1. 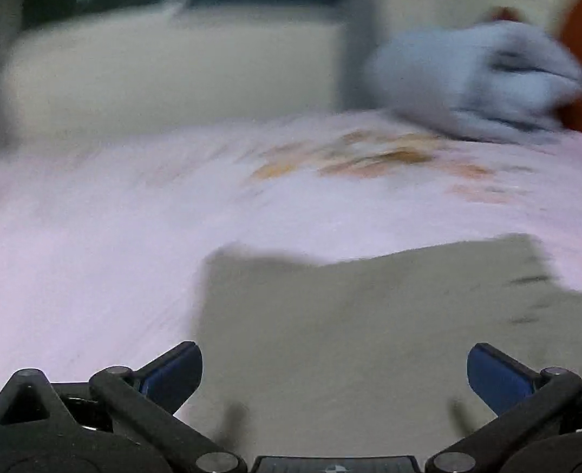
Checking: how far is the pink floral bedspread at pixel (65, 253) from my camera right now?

Around 537 millimeters.

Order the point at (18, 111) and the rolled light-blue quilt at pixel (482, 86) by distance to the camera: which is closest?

The rolled light-blue quilt at pixel (482, 86) sits closer.

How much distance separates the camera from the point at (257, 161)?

Looks like 864 millimeters.

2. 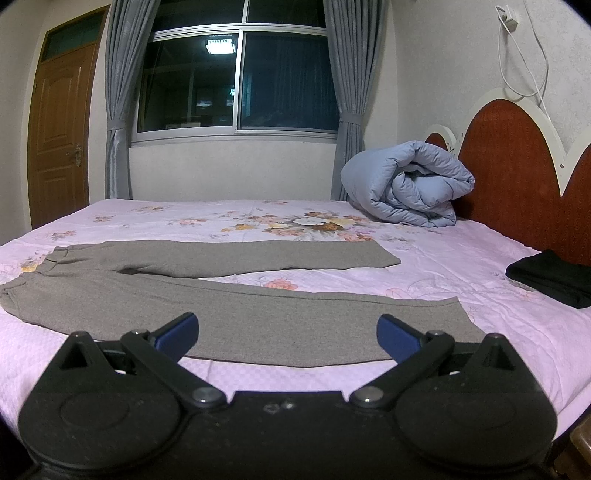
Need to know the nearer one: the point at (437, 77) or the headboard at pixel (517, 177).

The headboard at pixel (517, 177), it seems.

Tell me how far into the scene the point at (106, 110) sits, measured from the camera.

1516 millimeters or so.

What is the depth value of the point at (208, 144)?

The depth is 1744 millimeters.

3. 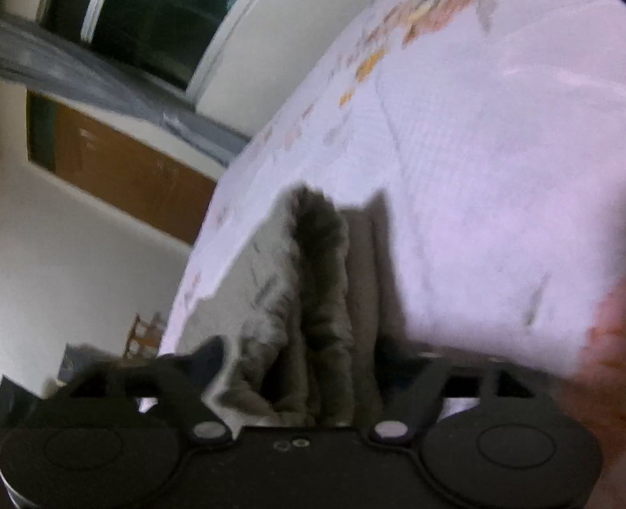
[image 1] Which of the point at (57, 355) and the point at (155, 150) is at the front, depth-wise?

It looks like the point at (57, 355) is nearer.

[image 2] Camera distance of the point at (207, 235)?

Estimated at 744 millimeters.

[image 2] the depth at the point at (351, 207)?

Somewhere near 1325 millimeters.

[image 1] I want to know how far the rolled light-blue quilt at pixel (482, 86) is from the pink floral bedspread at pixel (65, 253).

About 974 millimeters apart.

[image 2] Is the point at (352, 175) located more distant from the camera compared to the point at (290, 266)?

Yep

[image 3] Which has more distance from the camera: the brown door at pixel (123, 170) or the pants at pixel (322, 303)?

It's the brown door.

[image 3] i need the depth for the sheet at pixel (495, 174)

125 millimeters.

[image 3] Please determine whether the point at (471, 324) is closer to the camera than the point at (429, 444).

Nope

